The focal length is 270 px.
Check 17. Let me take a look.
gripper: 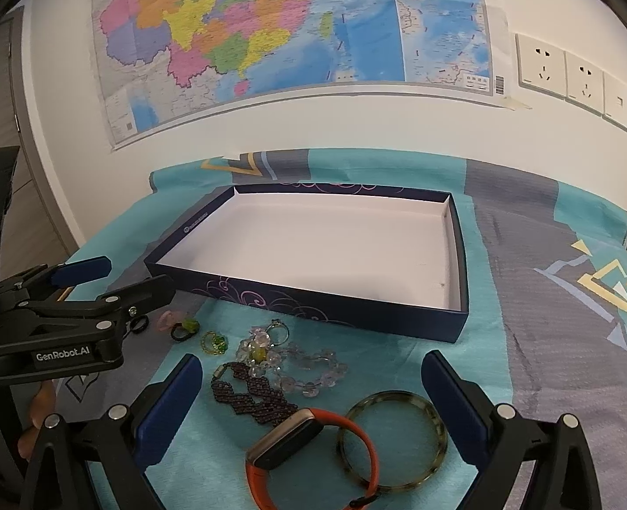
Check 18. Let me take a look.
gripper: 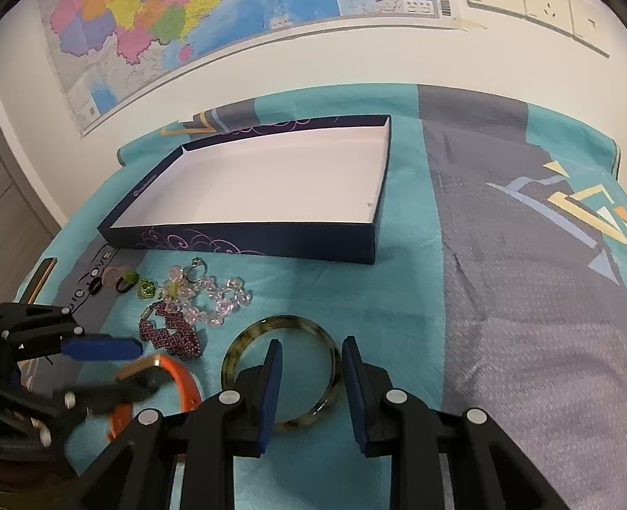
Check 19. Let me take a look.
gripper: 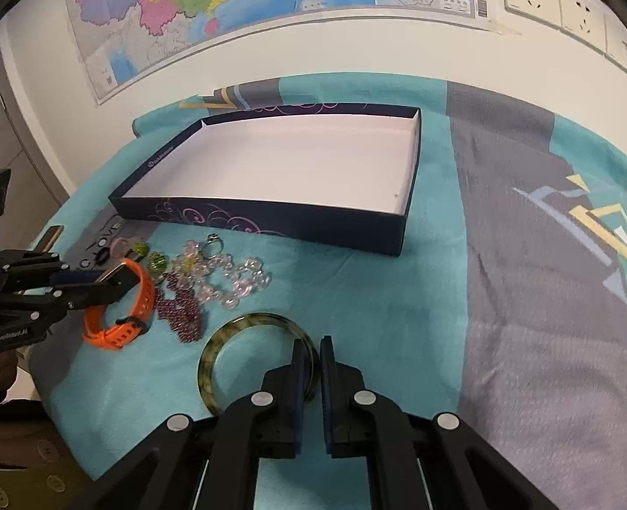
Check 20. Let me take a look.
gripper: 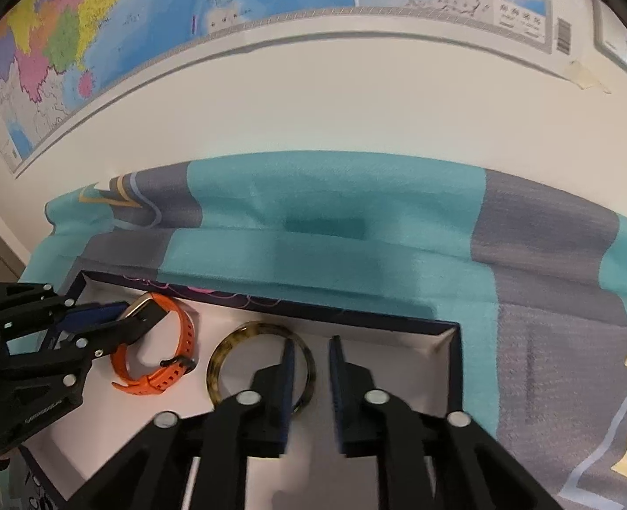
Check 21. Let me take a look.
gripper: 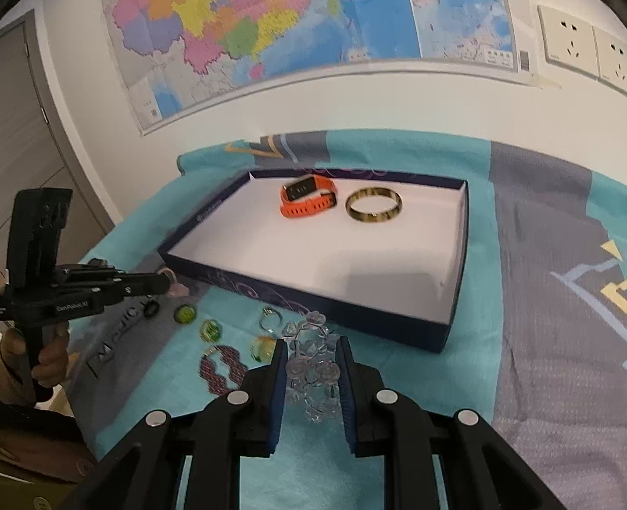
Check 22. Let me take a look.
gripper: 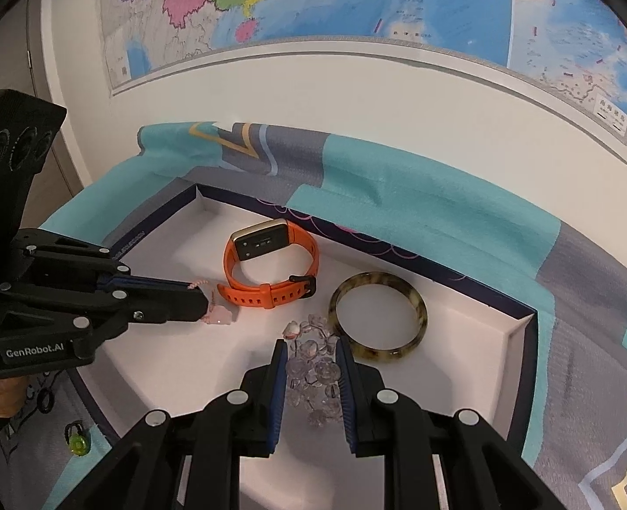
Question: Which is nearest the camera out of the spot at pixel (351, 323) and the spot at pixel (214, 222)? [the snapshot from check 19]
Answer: The spot at pixel (351, 323).

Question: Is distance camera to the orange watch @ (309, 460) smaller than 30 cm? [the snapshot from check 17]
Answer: Yes.

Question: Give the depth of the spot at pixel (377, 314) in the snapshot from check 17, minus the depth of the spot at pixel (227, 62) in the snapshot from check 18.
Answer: -18.5 cm.

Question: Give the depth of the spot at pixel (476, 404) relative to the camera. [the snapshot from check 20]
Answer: 10.7 cm.

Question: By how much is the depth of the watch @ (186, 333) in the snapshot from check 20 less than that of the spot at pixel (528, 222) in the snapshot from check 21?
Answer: 6.9 cm.

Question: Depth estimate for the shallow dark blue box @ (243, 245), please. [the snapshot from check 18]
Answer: 18.1 cm.

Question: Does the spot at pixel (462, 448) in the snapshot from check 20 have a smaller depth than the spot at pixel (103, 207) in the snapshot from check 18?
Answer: Yes.

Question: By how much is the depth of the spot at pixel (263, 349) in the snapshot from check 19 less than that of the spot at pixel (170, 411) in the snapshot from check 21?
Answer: 2.5 cm.

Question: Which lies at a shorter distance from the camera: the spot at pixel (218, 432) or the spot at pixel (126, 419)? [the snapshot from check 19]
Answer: The spot at pixel (218, 432).

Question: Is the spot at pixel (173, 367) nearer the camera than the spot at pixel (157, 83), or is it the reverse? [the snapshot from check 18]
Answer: The spot at pixel (173, 367).

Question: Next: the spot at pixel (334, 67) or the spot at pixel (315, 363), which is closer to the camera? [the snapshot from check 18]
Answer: The spot at pixel (315, 363).

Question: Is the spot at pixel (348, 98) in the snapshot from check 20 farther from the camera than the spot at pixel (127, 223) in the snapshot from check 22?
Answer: No.

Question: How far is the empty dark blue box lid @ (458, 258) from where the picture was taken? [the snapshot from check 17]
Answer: 20.4 cm.

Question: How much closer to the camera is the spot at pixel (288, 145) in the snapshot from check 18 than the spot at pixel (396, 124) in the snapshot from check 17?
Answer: 6.0 cm.

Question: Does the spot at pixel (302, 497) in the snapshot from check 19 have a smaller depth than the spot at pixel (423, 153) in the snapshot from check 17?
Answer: Yes.

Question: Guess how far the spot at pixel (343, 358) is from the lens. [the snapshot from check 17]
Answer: 16.8 cm.

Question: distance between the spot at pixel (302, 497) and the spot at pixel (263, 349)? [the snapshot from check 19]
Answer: 7.6 cm.

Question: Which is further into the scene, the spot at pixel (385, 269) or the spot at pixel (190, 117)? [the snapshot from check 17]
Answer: The spot at pixel (190, 117).

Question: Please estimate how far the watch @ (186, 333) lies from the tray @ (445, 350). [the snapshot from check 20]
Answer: 14.7 cm.

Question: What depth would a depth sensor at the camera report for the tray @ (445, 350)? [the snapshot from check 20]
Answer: 11.7 cm.

